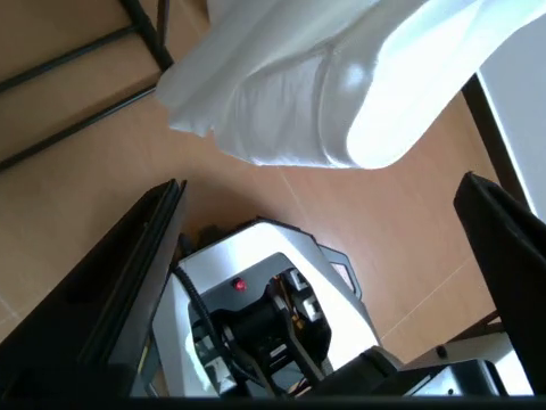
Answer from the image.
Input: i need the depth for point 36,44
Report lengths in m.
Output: ~1.026m
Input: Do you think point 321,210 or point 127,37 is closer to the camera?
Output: Point 127,37
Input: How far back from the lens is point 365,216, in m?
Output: ~1.336m
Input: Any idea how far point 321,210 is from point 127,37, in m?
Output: ~0.795m
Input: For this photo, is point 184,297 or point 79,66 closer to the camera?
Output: Point 184,297
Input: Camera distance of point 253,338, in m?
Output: ~0.927m
